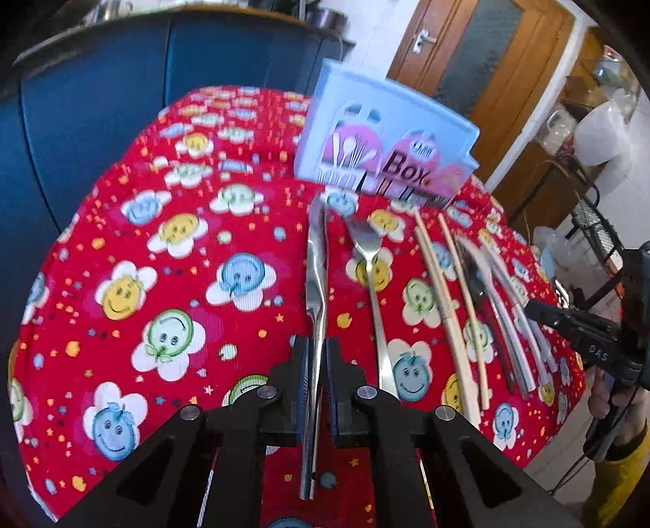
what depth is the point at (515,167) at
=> About 100.2 centimetres
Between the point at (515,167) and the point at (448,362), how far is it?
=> About 151.0 centimetres
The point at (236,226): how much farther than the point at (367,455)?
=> About 6.0 centimetres
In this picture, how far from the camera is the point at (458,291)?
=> About 18.2 centimetres
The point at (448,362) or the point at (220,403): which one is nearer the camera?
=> The point at (220,403)
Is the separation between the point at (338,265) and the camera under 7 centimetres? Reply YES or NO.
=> NO
